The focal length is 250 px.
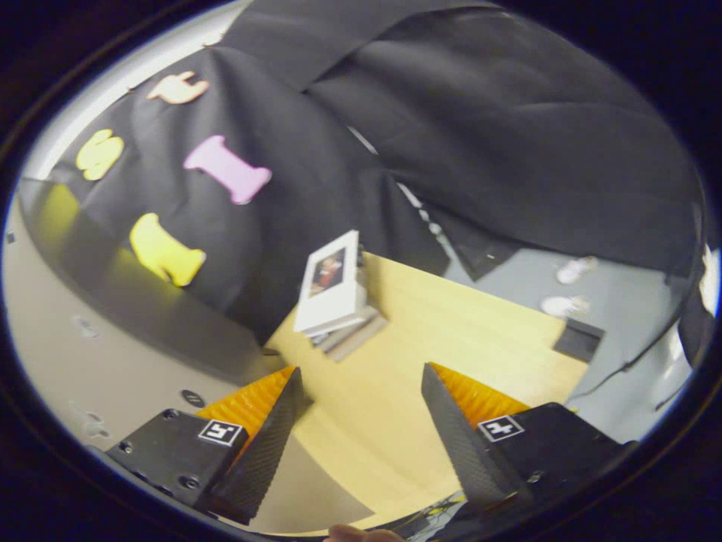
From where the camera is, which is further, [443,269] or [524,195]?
[443,269]

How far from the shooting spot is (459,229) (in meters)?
0.94

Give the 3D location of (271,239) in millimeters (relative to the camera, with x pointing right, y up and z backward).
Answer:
(-260, 104, -659)

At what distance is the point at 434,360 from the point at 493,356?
8.6 centimetres

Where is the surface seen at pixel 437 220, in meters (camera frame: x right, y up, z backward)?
(0.313, 0.237, -0.935)

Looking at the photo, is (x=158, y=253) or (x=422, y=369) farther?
(x=158, y=253)

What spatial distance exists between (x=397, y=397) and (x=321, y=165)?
723 mm

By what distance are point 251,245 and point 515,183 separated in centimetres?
80.8

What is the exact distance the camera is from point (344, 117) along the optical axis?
2.191 feet

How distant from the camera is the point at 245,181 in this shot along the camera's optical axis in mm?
588

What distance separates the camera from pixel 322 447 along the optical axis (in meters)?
0.31

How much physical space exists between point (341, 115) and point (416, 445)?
97.2 cm

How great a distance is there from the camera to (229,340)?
395 mm

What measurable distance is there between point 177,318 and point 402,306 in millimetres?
393

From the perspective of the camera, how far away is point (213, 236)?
1.881ft

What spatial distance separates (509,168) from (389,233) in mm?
489

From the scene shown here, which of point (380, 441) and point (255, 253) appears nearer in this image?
point (380, 441)

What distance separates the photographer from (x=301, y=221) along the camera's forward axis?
2.278 ft

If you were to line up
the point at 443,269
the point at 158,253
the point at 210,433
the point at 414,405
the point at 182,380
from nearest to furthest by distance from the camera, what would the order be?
the point at 210,433 → the point at 182,380 → the point at 414,405 → the point at 158,253 → the point at 443,269

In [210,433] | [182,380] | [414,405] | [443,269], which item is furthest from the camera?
[443,269]

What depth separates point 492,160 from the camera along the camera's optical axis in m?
0.56

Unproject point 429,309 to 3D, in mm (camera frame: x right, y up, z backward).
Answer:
(109, -68, -365)

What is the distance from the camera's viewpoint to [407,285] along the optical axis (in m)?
0.42
